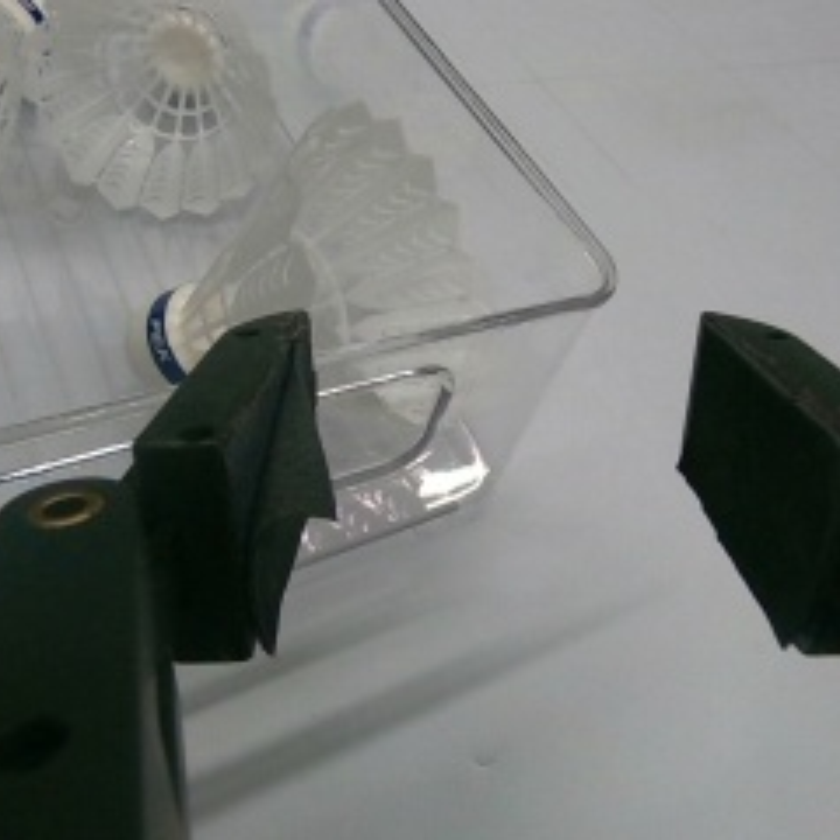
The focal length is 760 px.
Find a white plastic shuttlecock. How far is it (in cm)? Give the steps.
Pixel: (152, 96)
Edges: (43, 110), (274, 110)
Span in pixels = 274 − 43 = 231 px
Real span ≈ 7.2 cm
Depth = focal length × real span ÷ span in pixels = 760 × 7.2 ÷ 231 = 23.7 cm
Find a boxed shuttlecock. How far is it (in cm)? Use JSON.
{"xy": [47, 183], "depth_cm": 22.1}
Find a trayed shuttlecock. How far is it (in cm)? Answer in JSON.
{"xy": [344, 253], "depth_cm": 16.7}
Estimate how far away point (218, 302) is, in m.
0.155
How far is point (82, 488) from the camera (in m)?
0.076
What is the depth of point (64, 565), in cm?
6.6
